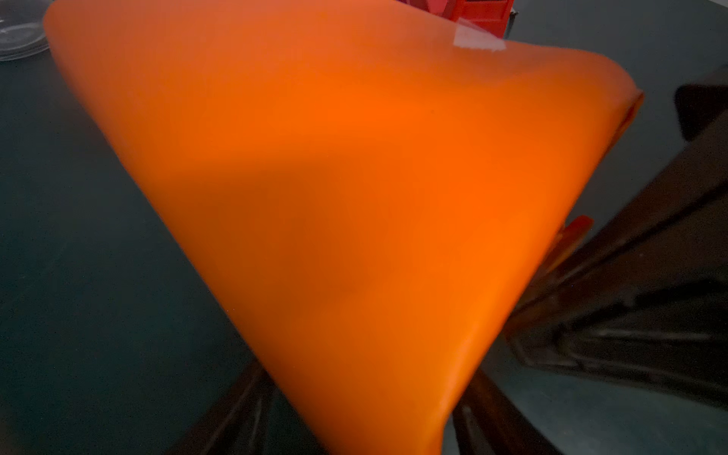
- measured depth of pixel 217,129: 6.8cm
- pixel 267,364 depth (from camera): 6.2cm
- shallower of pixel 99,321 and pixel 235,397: Pixel 235,397
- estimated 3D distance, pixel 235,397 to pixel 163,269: 9.5cm
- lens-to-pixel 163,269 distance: 13.2cm
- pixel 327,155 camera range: 6.3cm
